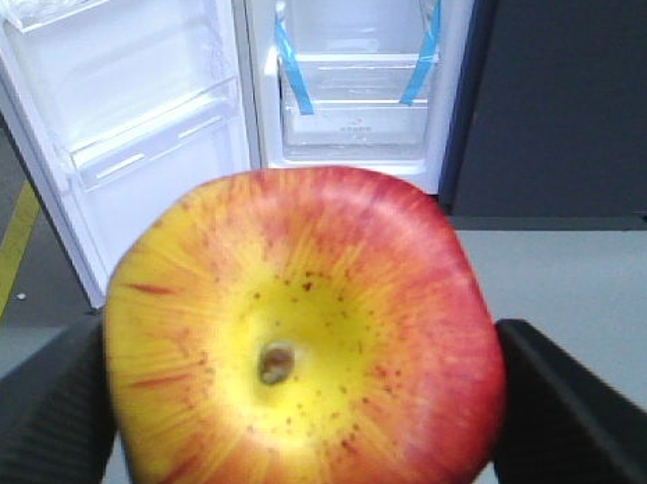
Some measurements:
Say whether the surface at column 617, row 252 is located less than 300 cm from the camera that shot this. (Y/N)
Y.
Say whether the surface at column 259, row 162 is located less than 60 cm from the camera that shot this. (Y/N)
N.
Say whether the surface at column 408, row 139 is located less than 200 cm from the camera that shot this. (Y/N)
Y.
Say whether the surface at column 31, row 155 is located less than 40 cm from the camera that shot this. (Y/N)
N.
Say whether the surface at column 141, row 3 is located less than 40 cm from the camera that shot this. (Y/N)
N.
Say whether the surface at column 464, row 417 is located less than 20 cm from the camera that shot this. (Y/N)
Y.
